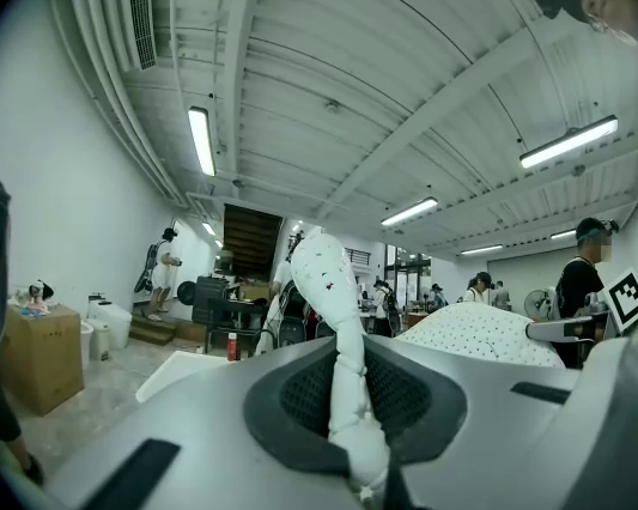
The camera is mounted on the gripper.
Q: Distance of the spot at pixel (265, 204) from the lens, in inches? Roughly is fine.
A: I'd say 140in.
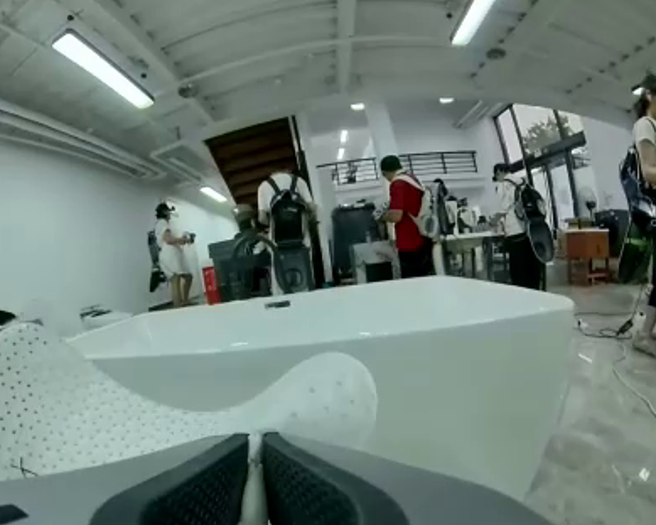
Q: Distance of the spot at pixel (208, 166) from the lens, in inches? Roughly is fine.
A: I'd say 161in.
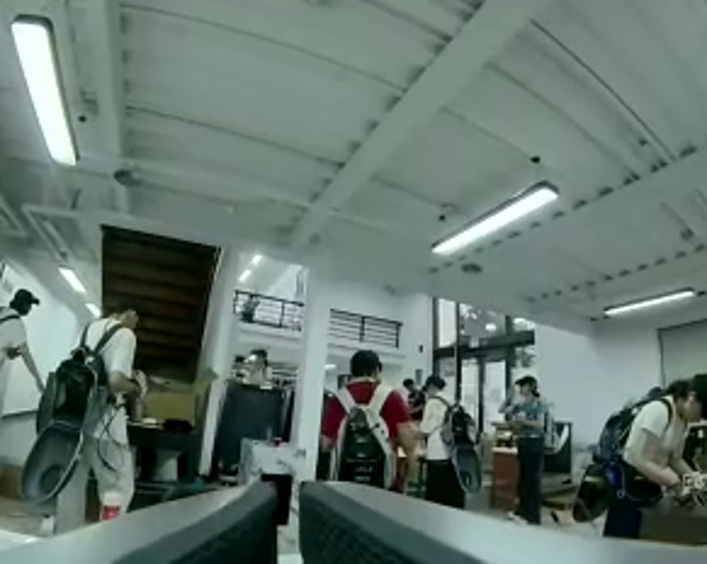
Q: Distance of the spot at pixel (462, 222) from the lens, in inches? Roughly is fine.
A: I'd say 132in.
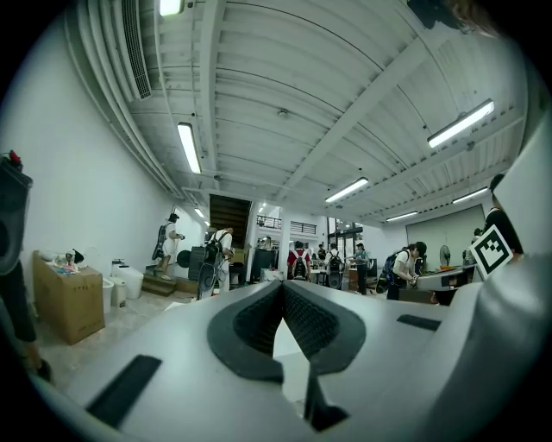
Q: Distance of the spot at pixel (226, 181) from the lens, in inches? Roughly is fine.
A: I'd say 122in.
